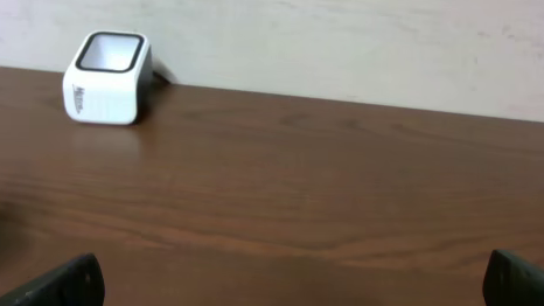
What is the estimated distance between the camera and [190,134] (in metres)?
0.480

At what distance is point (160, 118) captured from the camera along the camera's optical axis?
51.0cm

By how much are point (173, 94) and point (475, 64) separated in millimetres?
460

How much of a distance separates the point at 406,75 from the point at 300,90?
0.166 metres

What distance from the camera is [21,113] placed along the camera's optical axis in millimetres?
494

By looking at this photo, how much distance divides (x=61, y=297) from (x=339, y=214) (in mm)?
310

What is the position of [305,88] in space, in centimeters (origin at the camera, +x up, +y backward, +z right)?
(10.3, -59.8, 5.3)

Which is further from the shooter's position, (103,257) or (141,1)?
(141,1)

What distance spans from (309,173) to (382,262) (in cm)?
13.6

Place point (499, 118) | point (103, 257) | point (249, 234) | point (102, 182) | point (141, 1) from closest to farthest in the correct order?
point (103, 257)
point (249, 234)
point (102, 182)
point (141, 1)
point (499, 118)

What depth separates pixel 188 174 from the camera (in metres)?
0.409

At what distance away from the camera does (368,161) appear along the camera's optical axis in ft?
1.493

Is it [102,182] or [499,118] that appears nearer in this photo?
[102,182]

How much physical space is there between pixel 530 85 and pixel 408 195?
341mm

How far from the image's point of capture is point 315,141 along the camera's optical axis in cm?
48.8

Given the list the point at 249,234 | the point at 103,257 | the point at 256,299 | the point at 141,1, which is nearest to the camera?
the point at 256,299

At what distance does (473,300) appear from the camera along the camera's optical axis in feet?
0.954

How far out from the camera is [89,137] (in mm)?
458

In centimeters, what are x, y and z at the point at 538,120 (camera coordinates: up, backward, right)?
(5.3, -59.6, 43.6)

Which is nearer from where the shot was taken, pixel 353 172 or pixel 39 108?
pixel 353 172

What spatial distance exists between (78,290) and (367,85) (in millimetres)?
556

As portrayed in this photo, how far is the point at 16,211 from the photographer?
0.343 metres

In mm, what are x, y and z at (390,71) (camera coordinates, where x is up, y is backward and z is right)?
(125, -575, 183)
